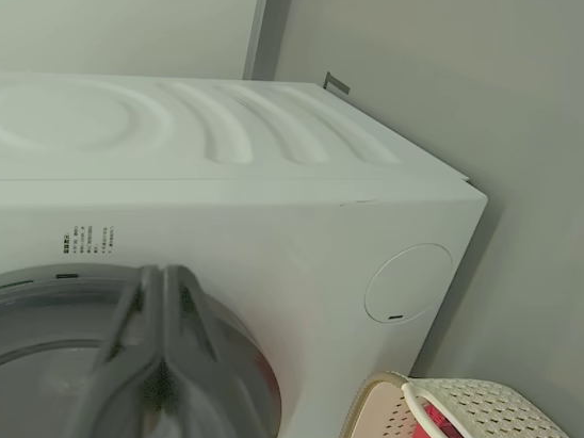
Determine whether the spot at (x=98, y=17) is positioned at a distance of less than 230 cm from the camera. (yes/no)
Yes.

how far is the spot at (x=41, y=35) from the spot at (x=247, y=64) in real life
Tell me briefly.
Estimated: 39.4 cm.

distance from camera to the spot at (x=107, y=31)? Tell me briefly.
The depth is 92.9 cm.

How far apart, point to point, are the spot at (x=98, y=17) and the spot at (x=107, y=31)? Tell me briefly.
About 2.7 cm apart.

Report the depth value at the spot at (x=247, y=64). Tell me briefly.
Somewhere near 106.5 cm.

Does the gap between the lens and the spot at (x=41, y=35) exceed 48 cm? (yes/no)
Yes.

